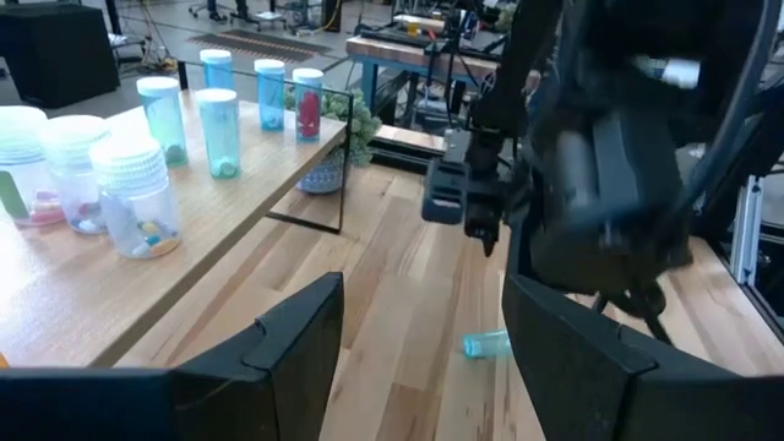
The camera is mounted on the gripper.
Taking the point where the gripper's fingers meet when closed as the origin, give the x, y, z location of the blue bottle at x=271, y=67 in centimeters along the camera axes, x forward, y left, z up. (25.0, 12.2, 16.1)
